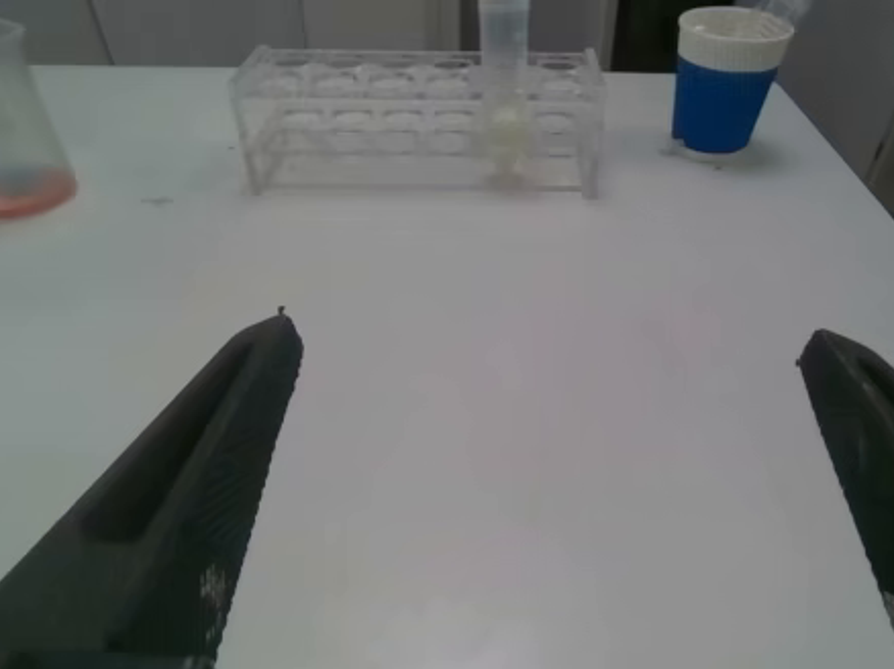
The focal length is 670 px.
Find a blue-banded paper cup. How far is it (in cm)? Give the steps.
Position in the image: (733, 41)
Edges: (675, 80), (767, 87)
Apparent size = sqrt((767 - 675)**2 + (87 - 80)**2) = 92 px
Real size ~ 6.2 cm
Distance = focal length * real size / apparent size = 670 * 6.2 / 92 = 45.2 cm
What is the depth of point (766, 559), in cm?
25.0
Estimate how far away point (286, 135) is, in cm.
47.2
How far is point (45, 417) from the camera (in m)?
0.301
